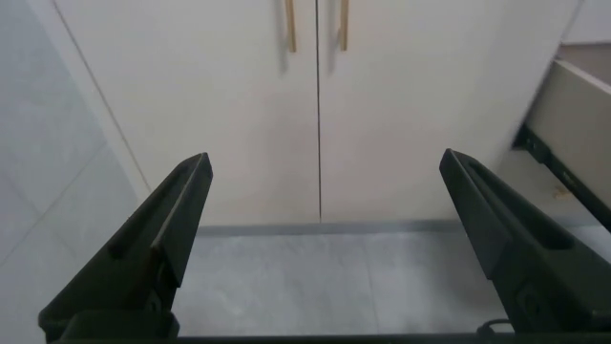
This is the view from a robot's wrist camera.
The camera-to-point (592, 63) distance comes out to 0.543 meters.
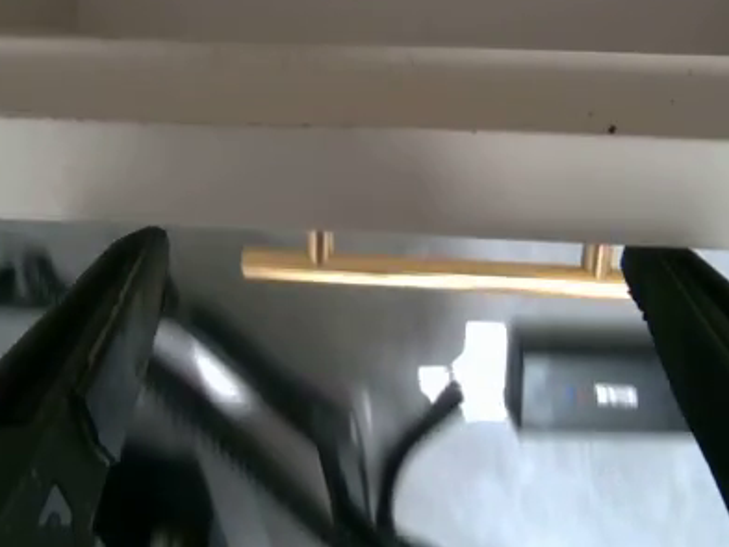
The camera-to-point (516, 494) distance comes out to 0.691 meters.
